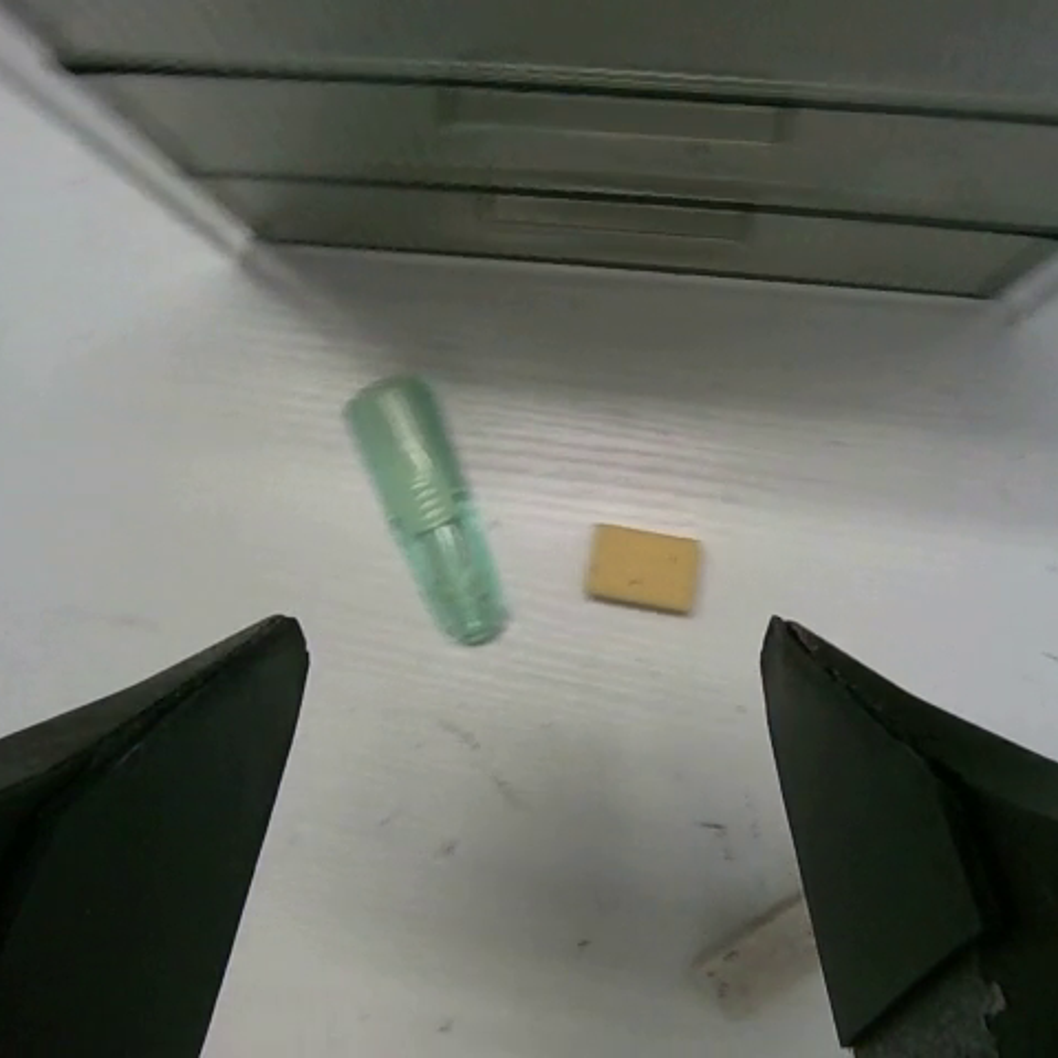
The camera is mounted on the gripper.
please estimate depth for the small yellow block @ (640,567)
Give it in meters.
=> Approximately 0.262 meters.
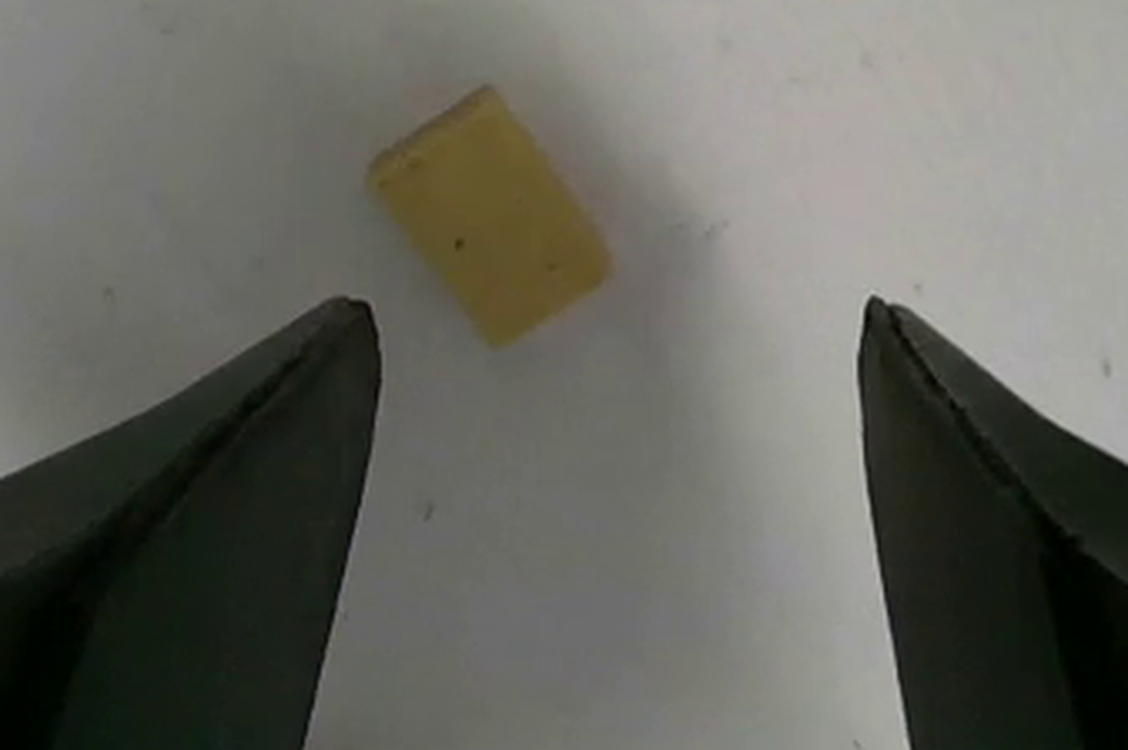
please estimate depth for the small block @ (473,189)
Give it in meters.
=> Approximately 0.189 meters.
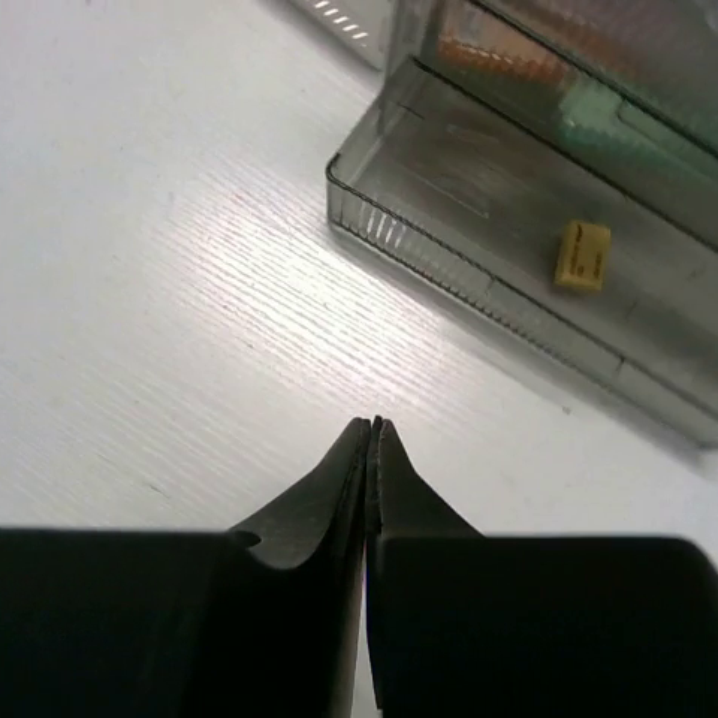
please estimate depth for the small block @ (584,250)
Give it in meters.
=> Approximately 0.303 meters.
